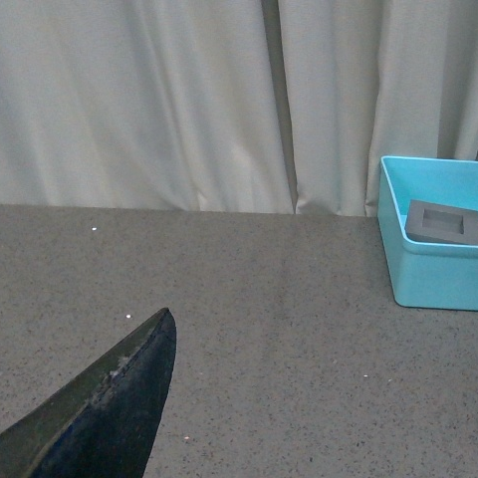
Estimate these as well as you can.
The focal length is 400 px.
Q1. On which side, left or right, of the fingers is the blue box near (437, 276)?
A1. right

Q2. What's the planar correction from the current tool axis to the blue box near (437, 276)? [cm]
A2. 15 right and 19 down

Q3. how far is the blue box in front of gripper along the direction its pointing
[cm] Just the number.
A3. 29

